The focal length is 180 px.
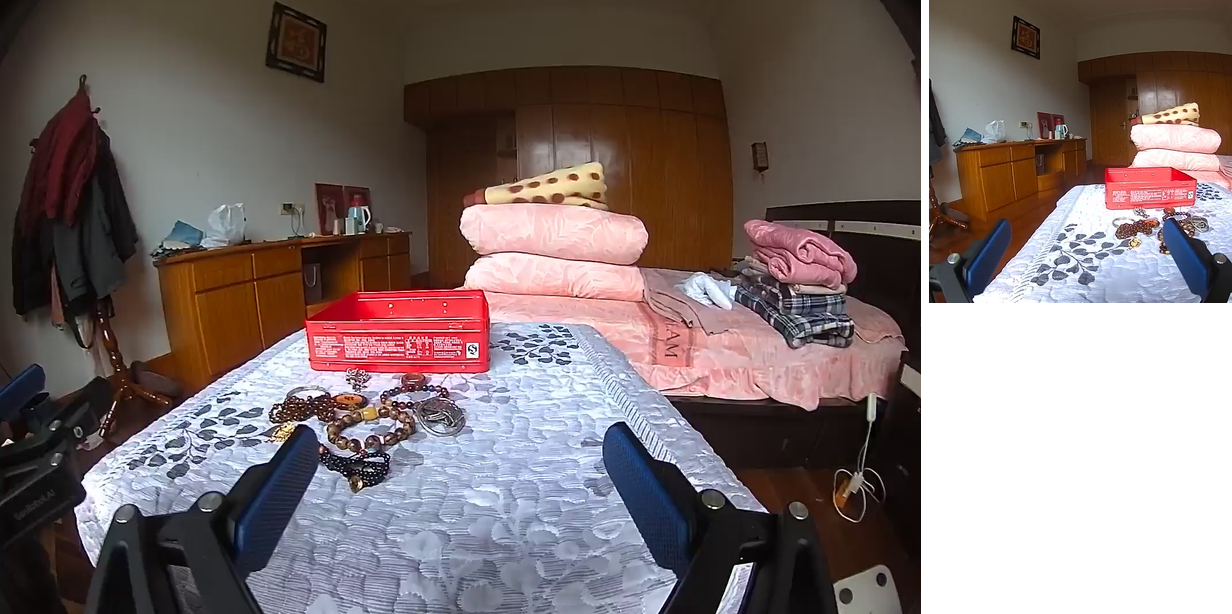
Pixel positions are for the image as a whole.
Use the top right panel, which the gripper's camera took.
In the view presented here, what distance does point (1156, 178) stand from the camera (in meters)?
0.635

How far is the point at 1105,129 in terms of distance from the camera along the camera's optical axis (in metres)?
4.480

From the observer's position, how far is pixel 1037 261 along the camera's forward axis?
23.3 centimetres

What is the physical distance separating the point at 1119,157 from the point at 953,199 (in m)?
3.593

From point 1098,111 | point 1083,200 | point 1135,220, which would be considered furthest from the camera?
point 1098,111

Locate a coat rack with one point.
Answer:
(930, 194)

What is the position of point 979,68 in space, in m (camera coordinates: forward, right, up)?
(1.841, -1.231, 1.037)

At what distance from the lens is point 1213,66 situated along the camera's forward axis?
9.155ft

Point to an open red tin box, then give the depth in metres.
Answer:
(1150,188), 0.421 metres

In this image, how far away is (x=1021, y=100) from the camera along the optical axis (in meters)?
2.536

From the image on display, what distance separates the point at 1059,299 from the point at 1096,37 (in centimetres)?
479.0

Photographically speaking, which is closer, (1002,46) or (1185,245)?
(1185,245)

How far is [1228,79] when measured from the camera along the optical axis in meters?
2.666

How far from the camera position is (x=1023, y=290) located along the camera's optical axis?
0.171 meters

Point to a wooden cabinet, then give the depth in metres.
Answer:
(1021, 170), 1.894 metres

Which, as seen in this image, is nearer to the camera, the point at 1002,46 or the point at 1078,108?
the point at 1002,46

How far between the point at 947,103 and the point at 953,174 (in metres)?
0.747

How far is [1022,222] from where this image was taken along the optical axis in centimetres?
146.9

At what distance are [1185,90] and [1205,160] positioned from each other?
2.791m

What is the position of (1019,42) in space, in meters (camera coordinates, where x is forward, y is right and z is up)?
(2.408, -0.955, 1.740)
